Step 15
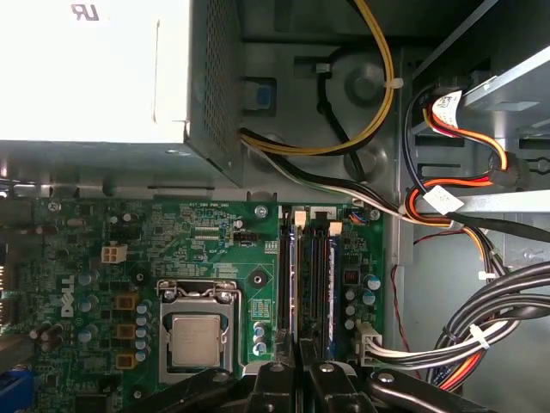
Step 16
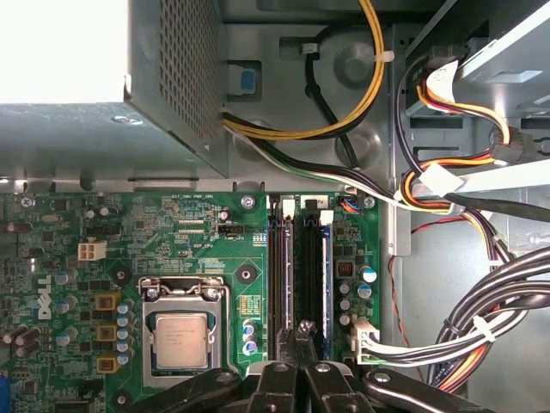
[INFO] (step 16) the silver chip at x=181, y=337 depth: 0.198 meters
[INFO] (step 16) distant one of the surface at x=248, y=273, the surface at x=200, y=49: the surface at x=248, y=273
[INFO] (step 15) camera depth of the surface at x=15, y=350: 0.205 meters
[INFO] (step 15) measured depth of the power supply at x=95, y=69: 0.075 meters
